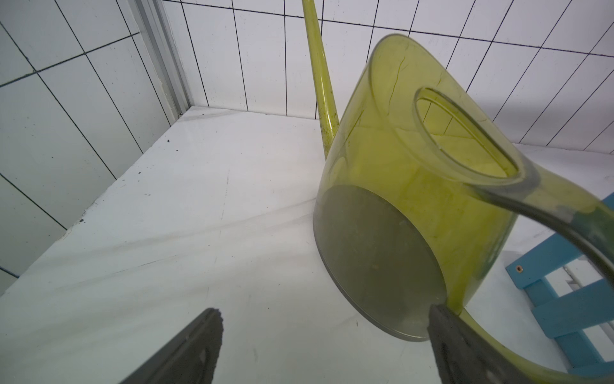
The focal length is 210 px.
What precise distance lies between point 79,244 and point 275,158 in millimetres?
213

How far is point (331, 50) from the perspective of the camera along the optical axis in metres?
0.35

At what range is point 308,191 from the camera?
265 mm

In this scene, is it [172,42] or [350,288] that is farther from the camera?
[172,42]

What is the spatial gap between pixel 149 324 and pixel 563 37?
61.2cm

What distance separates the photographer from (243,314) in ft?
0.56

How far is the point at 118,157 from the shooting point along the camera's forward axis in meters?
0.30

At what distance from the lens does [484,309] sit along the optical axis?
0.630 ft

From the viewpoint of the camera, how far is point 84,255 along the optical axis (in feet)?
0.62

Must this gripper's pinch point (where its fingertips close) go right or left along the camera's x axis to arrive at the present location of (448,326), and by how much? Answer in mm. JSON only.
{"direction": "right", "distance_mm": 50}

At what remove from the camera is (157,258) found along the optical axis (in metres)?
0.20

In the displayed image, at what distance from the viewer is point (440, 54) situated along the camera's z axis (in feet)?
1.12

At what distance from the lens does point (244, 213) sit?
23.5cm

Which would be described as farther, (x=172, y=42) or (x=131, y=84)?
(x=172, y=42)

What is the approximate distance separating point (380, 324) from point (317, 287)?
0.06m

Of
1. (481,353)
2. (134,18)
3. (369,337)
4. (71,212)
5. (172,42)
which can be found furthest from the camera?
(172,42)

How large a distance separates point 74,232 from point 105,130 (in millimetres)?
146

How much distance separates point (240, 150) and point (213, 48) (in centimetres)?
18.3

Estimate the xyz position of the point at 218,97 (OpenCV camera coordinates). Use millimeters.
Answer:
(-177, -166, 405)

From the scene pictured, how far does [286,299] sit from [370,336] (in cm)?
7.2

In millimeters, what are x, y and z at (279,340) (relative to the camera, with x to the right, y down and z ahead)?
(-25, 106, 162)

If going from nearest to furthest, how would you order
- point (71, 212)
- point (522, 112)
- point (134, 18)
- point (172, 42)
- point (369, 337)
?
point (369, 337) < point (71, 212) < point (134, 18) < point (172, 42) < point (522, 112)

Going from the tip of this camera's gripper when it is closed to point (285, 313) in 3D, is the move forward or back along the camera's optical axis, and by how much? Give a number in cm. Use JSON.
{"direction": "forward", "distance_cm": 7.9}

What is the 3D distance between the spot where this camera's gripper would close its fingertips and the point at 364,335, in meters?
0.10

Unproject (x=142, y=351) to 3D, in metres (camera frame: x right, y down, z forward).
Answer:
(-0.119, 0.104, 0.150)

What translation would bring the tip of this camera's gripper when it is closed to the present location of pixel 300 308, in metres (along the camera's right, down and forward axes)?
(-0.011, 0.041, 0.082)

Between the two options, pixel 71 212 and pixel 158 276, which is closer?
pixel 158 276
